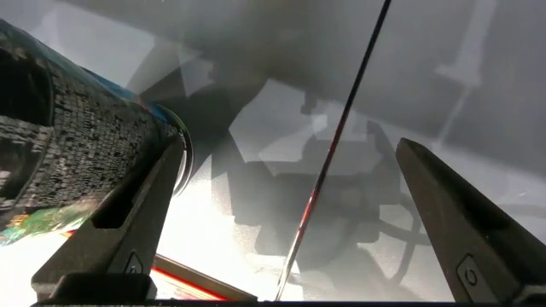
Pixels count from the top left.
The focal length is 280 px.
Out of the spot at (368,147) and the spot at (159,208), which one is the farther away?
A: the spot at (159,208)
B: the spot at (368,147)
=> B: the spot at (368,147)
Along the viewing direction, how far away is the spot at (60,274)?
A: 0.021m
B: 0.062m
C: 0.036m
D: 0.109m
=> B: 0.062m
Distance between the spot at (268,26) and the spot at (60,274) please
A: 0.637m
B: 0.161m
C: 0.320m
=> B: 0.161m
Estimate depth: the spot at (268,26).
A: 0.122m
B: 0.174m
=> B: 0.174m
